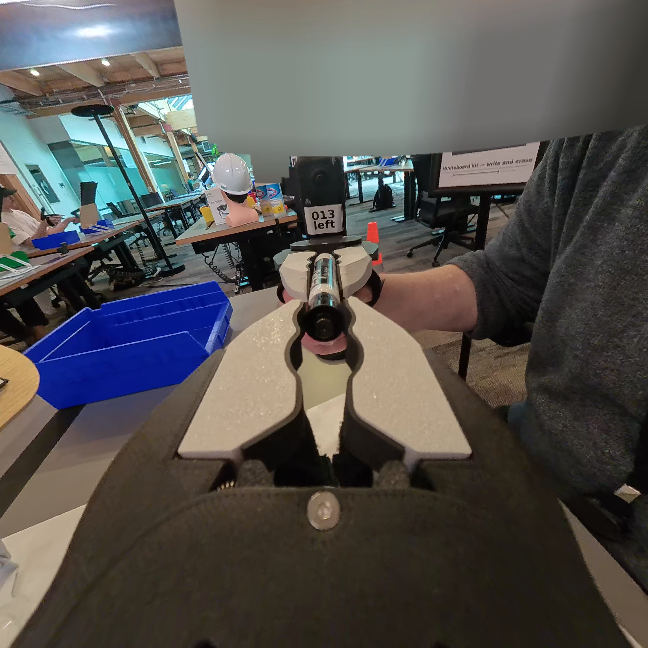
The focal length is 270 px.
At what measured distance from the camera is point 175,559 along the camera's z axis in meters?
0.043

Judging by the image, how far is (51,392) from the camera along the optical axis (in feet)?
1.433

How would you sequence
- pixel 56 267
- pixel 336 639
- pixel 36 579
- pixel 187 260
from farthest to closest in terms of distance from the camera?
pixel 187 260
pixel 56 267
pixel 36 579
pixel 336 639

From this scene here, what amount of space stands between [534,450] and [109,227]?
4166 mm

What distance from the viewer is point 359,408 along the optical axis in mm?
72

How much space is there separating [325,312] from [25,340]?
10.511 ft

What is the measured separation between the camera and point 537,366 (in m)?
0.280

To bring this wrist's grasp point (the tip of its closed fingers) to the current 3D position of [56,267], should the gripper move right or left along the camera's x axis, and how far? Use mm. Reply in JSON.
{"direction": "left", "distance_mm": 2031}

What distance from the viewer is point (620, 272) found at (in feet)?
0.656

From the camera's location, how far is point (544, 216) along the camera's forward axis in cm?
28.2

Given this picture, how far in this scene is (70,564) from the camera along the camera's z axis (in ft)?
0.150

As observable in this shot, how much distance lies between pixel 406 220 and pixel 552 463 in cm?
434.6

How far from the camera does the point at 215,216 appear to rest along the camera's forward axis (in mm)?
1861

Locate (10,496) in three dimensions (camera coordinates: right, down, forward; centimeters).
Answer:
(-38.6, 21.3, 33.5)

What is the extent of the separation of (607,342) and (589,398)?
0.157 ft

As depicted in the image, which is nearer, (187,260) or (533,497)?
(533,497)

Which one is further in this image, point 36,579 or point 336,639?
point 36,579

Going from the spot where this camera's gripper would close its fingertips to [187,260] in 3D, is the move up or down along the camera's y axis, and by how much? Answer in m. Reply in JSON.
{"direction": "up", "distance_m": 1.029}

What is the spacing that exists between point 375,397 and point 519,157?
721 mm

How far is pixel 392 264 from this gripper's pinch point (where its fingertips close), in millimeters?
2771

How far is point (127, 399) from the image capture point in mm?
456

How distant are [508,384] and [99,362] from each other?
1513mm

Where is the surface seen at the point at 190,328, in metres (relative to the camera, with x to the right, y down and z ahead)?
(-0.307, 0.011, 0.623)

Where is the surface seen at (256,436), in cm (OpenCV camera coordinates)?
(-1.6, 2.7, 6.5)

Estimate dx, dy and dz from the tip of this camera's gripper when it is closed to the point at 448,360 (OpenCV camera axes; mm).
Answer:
(682, 212, 1352)

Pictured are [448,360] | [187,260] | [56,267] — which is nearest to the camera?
[448,360]
